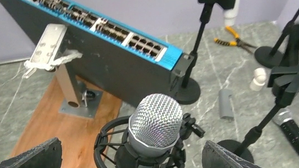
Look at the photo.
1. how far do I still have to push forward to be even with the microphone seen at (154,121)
roughly 4.4 cm
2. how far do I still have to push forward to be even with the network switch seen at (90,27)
roughly 30.6 cm
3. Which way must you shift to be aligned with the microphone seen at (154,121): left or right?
right
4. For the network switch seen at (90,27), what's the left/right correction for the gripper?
8.9 cm left
